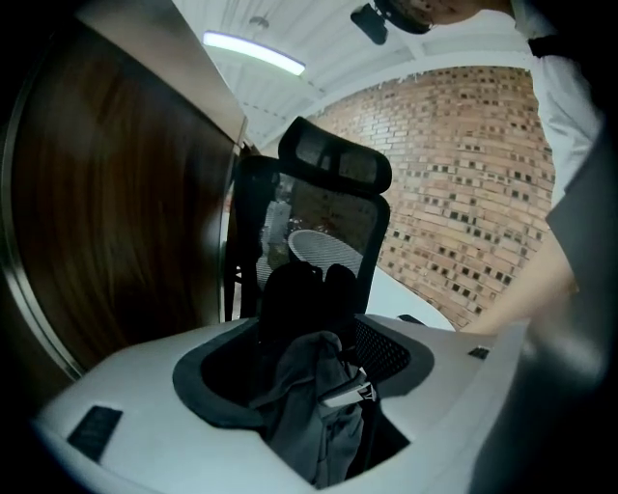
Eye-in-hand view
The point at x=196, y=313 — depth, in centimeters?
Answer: 26.4 cm
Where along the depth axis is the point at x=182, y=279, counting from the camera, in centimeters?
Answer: 21.1 cm
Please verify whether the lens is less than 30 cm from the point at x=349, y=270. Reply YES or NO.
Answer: NO
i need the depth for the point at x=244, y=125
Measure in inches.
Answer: 11.1 in
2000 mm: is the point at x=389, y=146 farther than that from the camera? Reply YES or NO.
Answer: NO
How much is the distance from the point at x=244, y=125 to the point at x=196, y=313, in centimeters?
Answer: 45.5 cm
